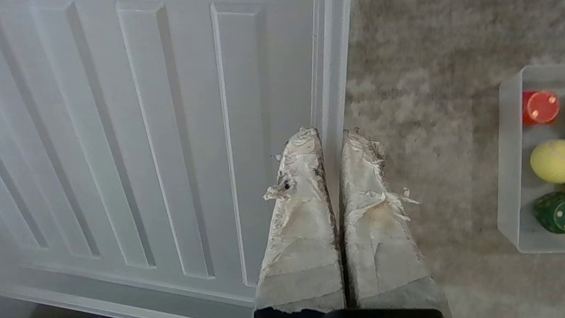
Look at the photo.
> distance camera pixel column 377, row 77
22.4 inches
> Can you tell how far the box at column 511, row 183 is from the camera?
19.8 inches
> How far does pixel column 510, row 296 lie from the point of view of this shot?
22.2 inches
